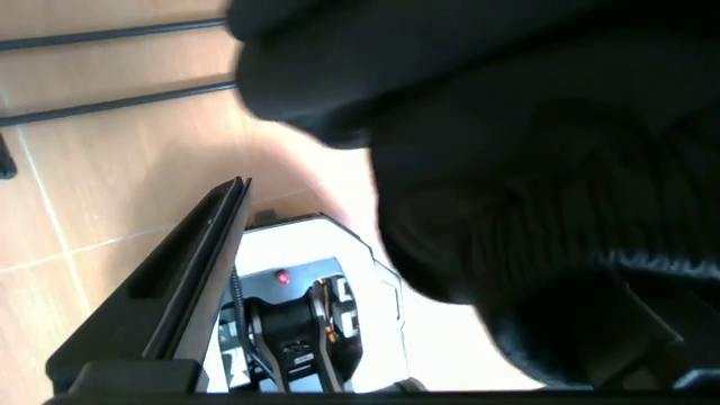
Operator: How long would a straight line from the surface at <439, 359> to the surface at <152, 176> be, in cm?
Robot: 111.3 centimeters.
Operator: Estimate how far from the lens the surface at <441, 331> is. (in cm)
Robot: 131.4 centimeters.
Operator: depth of the surface at <439, 359>
(in cm)
Robot: 132.2 centimeters.
Operator: Range to the surface at <48, 204>, in cm?
Robot: 90.0 centimeters.
Operator: Tell me the distance from the viewpoint to the surface at <152, 176>. (in cm)
Robot: 97.3 centimeters.
